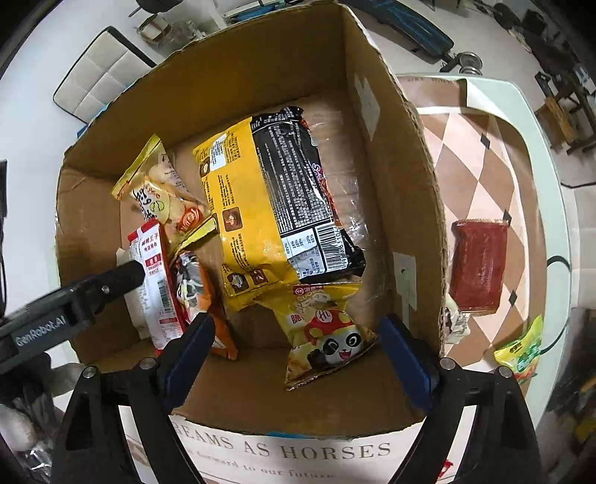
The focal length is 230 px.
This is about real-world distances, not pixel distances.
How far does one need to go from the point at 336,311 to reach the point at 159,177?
215 mm

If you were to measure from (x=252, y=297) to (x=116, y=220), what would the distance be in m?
0.25

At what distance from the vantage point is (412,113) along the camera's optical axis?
7.7cm

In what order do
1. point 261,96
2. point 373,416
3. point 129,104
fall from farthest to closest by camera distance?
point 261,96
point 129,104
point 373,416

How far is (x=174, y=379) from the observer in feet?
0.24

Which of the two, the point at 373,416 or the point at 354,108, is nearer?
the point at 373,416

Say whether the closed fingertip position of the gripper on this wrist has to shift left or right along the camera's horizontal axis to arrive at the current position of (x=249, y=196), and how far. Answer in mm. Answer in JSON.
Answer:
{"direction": "left", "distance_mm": 33}

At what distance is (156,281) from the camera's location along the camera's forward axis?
0.20 m

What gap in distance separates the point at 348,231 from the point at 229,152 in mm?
123

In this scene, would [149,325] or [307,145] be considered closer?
[307,145]

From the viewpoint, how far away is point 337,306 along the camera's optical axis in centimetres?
16.7

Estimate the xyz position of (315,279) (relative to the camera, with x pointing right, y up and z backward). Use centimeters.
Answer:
(1.9, -2.0, -18.1)

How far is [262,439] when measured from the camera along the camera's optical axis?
9.34 inches

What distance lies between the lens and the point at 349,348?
0.493 ft

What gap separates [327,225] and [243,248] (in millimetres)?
64

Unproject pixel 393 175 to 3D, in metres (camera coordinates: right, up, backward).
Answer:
(0.061, 0.048, -0.122)

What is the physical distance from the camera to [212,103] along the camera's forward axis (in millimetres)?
180

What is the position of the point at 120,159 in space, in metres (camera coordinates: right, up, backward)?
(-0.225, 0.125, -0.219)

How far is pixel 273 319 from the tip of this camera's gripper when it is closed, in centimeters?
8.8

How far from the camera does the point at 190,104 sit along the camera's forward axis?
0.17 meters

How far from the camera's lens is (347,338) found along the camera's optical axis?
150 mm

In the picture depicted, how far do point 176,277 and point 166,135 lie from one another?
164 mm

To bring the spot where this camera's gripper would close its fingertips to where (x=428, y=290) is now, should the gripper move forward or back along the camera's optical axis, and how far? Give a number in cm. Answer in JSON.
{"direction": "back", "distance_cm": 3.4}

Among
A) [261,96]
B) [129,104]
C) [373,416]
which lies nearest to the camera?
[373,416]

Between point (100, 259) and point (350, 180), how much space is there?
32.4cm

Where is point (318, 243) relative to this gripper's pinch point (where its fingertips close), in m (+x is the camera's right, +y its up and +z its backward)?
(0.018, 0.044, -0.033)

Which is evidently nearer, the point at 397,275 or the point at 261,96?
the point at 397,275
